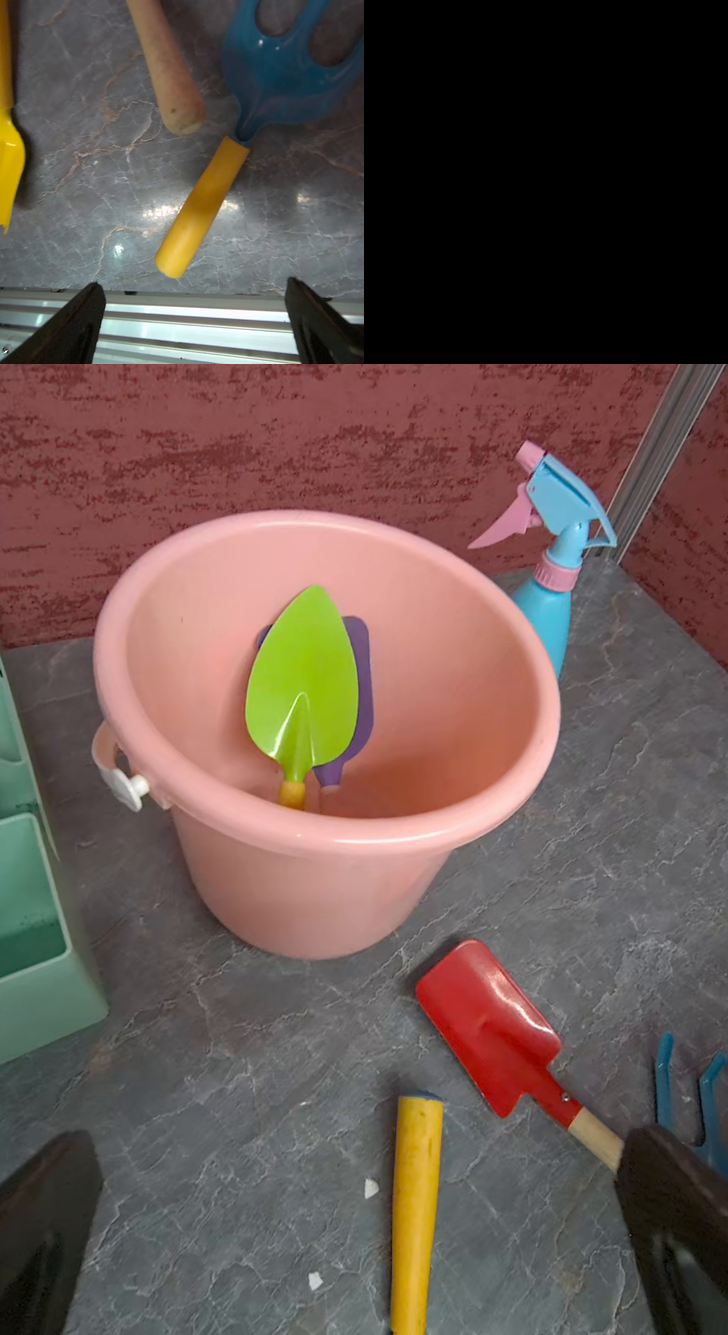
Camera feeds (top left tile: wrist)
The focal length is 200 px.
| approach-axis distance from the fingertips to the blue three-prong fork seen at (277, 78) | 6.6 centimetres |
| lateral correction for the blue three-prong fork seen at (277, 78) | right |
